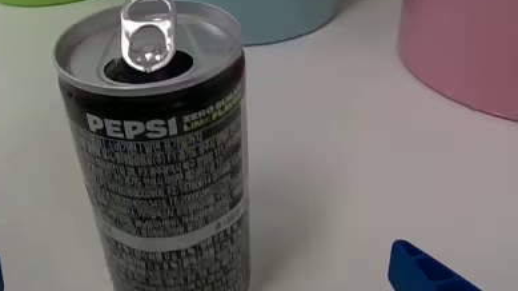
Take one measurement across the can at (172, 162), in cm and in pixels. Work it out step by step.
Actual span ≈ 4.8 cm
Edge pixels: (84, 176), (246, 151)
Span in pixels = √((246 − 84)² + (176 − 151)²) = 164 px
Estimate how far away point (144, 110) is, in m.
0.126
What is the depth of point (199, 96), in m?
0.129
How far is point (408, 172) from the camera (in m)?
0.240
